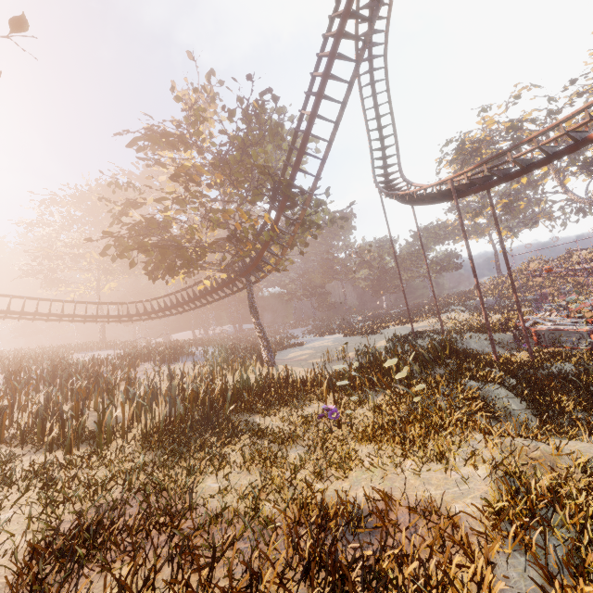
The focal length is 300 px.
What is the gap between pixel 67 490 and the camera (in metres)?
5.66

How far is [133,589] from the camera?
335 centimetres

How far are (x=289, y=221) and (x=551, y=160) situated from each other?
44.0ft

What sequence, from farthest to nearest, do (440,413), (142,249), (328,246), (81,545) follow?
(328,246)
(142,249)
(440,413)
(81,545)

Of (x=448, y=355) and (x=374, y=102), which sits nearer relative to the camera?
(x=448, y=355)

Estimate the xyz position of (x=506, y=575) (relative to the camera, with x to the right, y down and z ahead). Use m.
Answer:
(2.39, 3.18, 3.38)

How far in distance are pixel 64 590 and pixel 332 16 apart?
20481mm

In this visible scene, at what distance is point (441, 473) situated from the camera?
5469mm

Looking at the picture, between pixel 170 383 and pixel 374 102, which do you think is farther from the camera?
pixel 374 102

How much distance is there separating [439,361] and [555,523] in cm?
961

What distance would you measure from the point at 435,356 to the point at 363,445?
26.5 ft

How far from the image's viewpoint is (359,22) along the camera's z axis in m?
20.4

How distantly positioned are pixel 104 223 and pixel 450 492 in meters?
57.2

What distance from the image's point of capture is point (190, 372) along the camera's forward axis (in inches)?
784

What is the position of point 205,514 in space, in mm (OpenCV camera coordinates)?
(-1473, 3522, 4785)

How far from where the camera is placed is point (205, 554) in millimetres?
3875

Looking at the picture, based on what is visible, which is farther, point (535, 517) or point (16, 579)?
point (535, 517)

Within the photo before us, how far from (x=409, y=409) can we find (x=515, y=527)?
5.51m

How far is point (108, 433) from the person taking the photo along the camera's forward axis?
770 centimetres

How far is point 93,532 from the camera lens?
12.8 ft

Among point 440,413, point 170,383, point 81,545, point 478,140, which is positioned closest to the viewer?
point 81,545

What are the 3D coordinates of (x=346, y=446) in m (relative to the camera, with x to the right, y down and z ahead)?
(1.34, 3.96, 7.84)

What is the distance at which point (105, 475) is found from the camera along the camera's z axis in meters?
5.79
